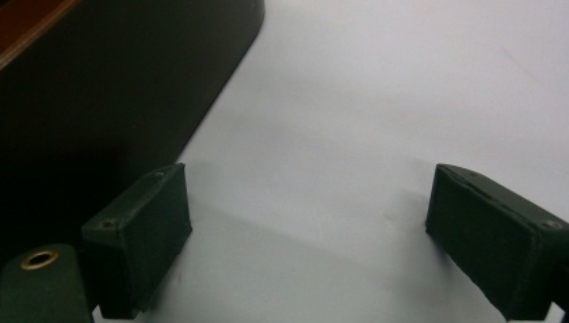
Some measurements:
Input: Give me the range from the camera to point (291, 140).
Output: 14.9 cm
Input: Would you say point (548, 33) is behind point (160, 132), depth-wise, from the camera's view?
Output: yes
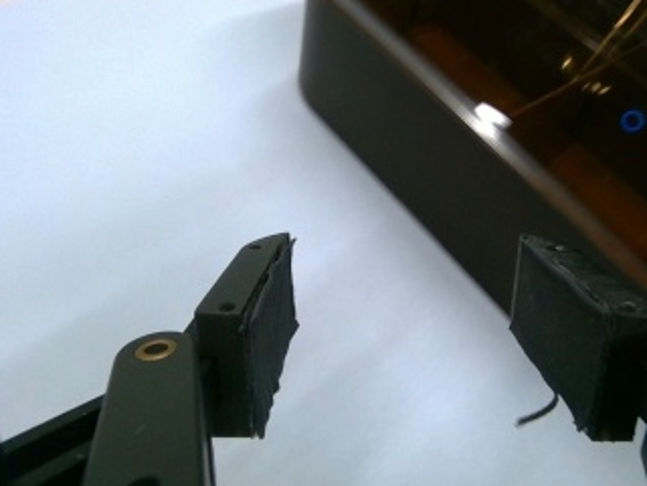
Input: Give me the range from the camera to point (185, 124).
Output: 22.1 cm
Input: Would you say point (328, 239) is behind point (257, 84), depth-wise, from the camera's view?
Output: no
